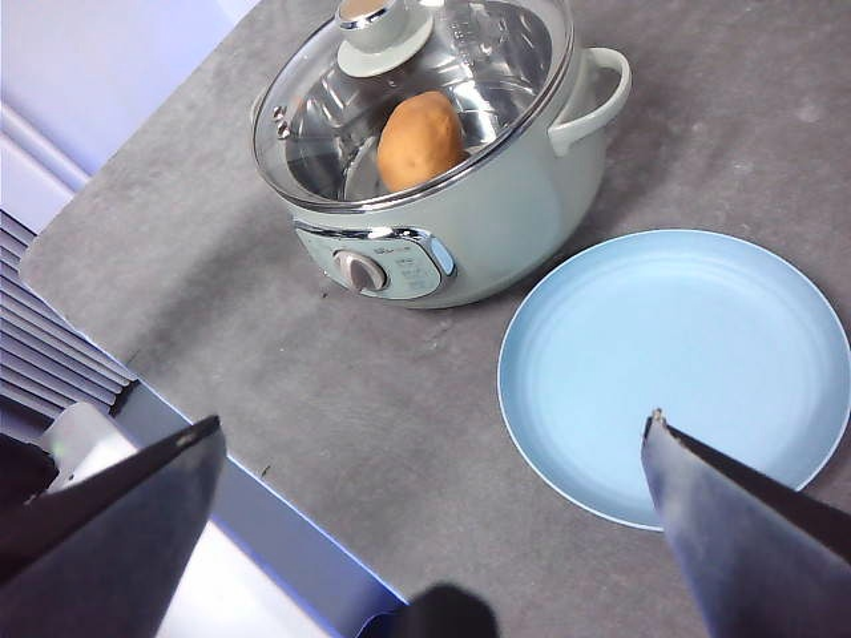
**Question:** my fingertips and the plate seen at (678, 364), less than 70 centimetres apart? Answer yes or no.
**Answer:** Yes.

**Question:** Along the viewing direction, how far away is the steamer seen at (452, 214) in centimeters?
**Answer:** Roughly 37.0 centimetres.

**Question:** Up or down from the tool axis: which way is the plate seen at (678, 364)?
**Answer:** Down.

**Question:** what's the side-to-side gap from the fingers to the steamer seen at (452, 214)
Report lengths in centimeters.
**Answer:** Right: 1.1 centimetres.

